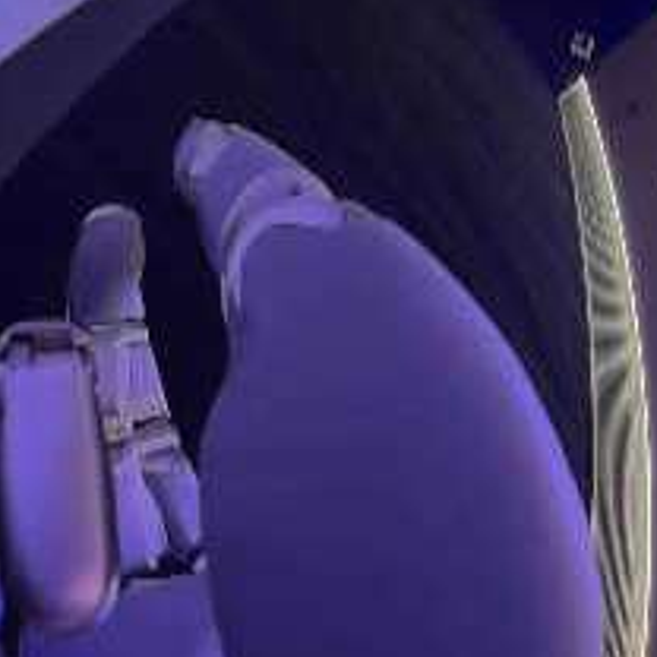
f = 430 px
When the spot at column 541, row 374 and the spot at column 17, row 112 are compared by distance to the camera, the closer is the spot at column 17, row 112.
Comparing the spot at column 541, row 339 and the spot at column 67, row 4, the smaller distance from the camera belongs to the spot at column 67, row 4.
